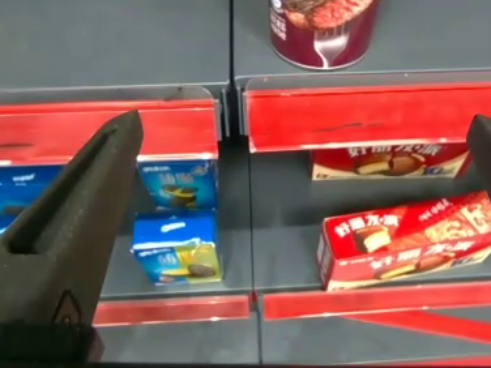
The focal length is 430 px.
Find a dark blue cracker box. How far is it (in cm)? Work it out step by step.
Location: (173, 239)
Edges: (132, 250), (215, 245)
Apparent span = sqrt((215 - 132)^2 + (250 - 245)^2) = 83 px
Physical span: about 9.2 cm
Depth = focal length * physical span / apparent span = 430 * 9.2 / 83 = 47.7 cm
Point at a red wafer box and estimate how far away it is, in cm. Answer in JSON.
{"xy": [385, 244], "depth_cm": 49.3}
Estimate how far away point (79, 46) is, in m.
0.273
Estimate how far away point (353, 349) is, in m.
0.801
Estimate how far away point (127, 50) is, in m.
0.271
